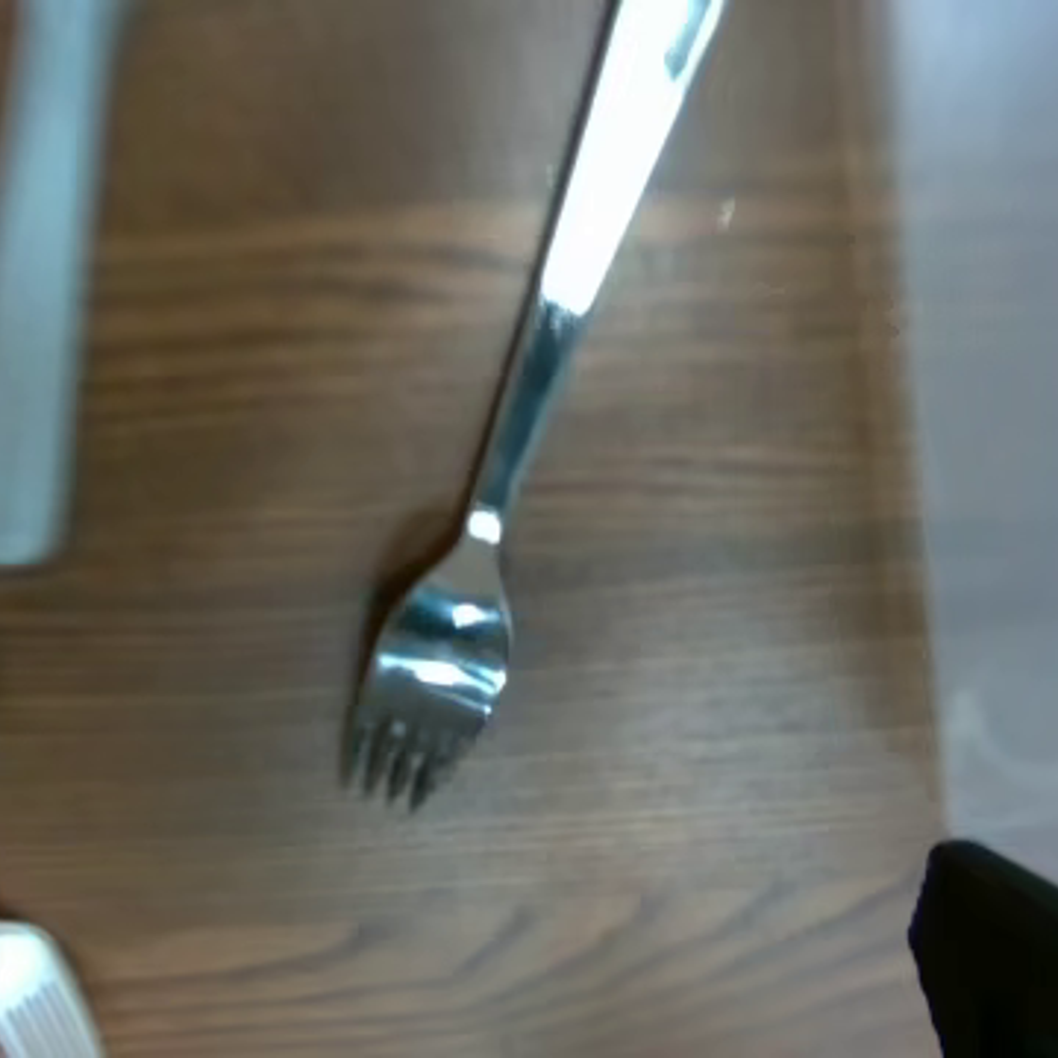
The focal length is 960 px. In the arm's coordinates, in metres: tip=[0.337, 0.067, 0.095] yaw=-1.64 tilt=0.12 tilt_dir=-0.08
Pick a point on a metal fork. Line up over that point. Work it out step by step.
Metal fork: at (442, 642)
Going straight down, the gripper lands at: (451, 524)
Gap right in the image ≈ -0.002 m
Gap up in the image ≈ -0.025 m
Image right, in the arm's axes = (cos(yaw), sin(yaw)) = (cos(-1.64), sin(-1.64)) = (-0.069, -0.998)
Image up, in the arm's axes = (-sin(yaw), cos(yaw)) = (0.998, -0.069)
Move = gap right × image right + gap up × image up = -0.002 × (-0.069, -0.998) + (-0.025) × (0.998, -0.069) = (-0.025, 0.004) m
Target = tip + move = (0.337, 0.067) + (-0.025, 0.004) = (0.312, 0.071) m
Length of the move = √((-0.025)² + 0.004²) = 0.025 m
Lined up before the move (within 0.02 m)? 0.025 ≥ 0.02, so no
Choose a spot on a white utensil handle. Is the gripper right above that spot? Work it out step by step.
White utensil handle: at (4, 474)
Going straight down, the gripper lands at: (451, 524)
Gap right in the image ≈ -0.089 m
Gap up in the image ≈ 0.010 m
Image right, in the arm's axes = (cos(yaw), sin(yaw)) = (cos(-1.64), sin(-1.64)) = (-0.069, -0.998)
Image up, in the arm's axes = (-sin(yaw), cos(yaw)) = (0.998, -0.069)
Move = gap right × image right + gap up × image up = -0.089 × (-0.069, -0.998) + 0.010 × (0.998, -0.069) = (0.016, 0.088) m
Target = tip + move = (0.337, 0.067) + (0.016, 0.088) = (0.353, 0.155) m
Length of the move = √(0.016² + 0.088²) = 0.089 m
Lined up (within 0.02 m)? 0.089 ≥ 0.02, so no
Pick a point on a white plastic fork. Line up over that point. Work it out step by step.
White plastic fork: at (30, 1003)
Going straight down, the gripper lands at: (451, 524)
Gap right in the image ≈ -0.103 m
Gap up in the image ≈ -0.127 m
Image right, in the arm's axes = (cos(yaw), sin(yaw)) = (cos(-1.64), sin(-1.64)) = (-0.069, -0.998)
Image up, in the arm's axes = (-sin(yaw), cos(yaw)) = (0.998, -0.069)
Move = gap right × image right + gap up × image up = -0.103 × (-0.069, -0.998) + (-0.127) × (0.998, -0.069) = (-0.120, 0.112) m
Target = tip + move = (0.337, 0.067) + (-0.120, 0.112) = (0.217, 0.179) m
Length of the move = √((-0.120)² + 0.112²) = 0.164 m
Lined up before the move (within 0.02 m)? 0.164 ≥ 0.02, so no
